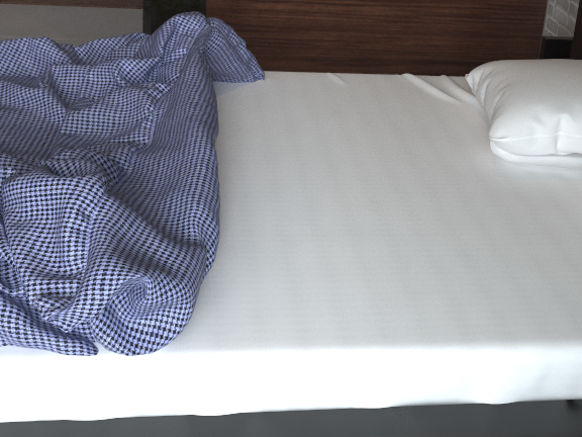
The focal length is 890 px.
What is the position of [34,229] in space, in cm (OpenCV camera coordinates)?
(-42, 1, 151)

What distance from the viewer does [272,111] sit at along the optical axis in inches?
96.4

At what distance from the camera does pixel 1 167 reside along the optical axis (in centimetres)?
182

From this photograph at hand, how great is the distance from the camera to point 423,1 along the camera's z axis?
12.4 ft

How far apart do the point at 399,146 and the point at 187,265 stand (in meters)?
0.94

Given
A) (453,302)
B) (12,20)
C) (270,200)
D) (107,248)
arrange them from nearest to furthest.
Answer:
(107,248), (453,302), (270,200), (12,20)

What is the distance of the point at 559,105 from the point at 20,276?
135 cm

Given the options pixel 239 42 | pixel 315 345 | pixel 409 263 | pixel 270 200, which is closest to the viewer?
pixel 315 345

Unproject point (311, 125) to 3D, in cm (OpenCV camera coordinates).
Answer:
(5, -25, 238)

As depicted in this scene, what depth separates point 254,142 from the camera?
226cm

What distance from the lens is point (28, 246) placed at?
58.3 inches

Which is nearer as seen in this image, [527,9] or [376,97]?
[376,97]

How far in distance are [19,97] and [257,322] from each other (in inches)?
38.2

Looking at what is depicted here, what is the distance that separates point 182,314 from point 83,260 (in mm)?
179

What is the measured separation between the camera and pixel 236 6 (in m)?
3.72

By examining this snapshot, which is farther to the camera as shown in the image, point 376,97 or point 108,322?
point 376,97

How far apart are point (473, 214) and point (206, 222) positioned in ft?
2.11

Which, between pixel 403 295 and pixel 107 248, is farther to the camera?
pixel 403 295

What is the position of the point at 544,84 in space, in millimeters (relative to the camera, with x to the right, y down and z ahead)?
(656, -342, 2257)

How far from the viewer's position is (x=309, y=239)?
1836 millimetres

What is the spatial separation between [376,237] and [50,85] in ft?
3.02

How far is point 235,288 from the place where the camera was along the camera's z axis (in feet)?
5.45

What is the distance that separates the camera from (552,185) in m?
2.13
